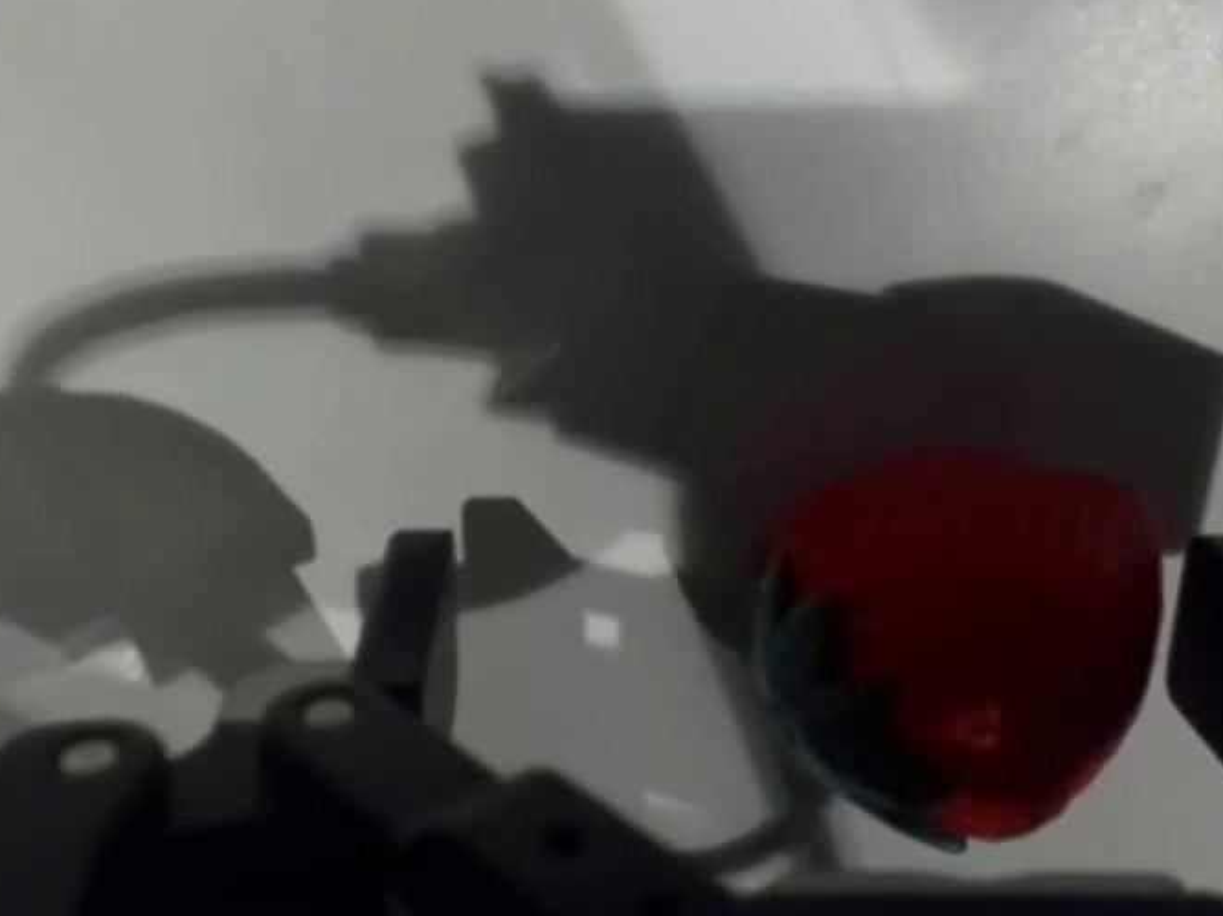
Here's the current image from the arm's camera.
| the strawberry toy width | 4.3 cm. |
| the strawberry toy z distance from camera | 14.4 cm. |
